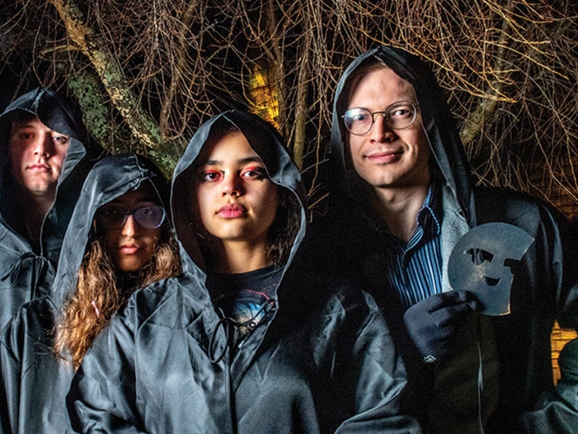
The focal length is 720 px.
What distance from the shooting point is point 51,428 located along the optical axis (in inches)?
109

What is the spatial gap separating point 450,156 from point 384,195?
0.28 m

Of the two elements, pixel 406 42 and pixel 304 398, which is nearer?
pixel 304 398

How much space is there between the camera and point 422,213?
275 centimetres

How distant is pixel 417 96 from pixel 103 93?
199 centimetres

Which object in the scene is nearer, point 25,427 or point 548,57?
point 25,427

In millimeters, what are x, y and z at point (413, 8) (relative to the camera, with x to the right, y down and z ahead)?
(524, -877, 3046)

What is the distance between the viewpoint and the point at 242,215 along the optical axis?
253 cm

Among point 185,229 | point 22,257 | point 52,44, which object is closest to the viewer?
point 185,229

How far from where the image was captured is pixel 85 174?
3.28 meters

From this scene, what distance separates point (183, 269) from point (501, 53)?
1746 mm

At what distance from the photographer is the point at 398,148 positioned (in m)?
2.71

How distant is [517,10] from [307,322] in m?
1.90

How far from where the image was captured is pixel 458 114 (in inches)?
145

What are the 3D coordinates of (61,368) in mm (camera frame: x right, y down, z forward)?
(-904, 602, 2821)

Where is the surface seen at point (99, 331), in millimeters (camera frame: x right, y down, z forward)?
(-729, 440, 2739)

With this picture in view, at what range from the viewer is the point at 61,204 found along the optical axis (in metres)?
3.22

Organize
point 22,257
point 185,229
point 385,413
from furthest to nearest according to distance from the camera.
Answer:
point 22,257
point 185,229
point 385,413

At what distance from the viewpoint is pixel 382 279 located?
2.73 metres

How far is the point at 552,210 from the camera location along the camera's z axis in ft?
9.05

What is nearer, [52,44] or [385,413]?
[385,413]

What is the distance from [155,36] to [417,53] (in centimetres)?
116

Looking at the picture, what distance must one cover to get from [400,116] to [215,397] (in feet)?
3.99
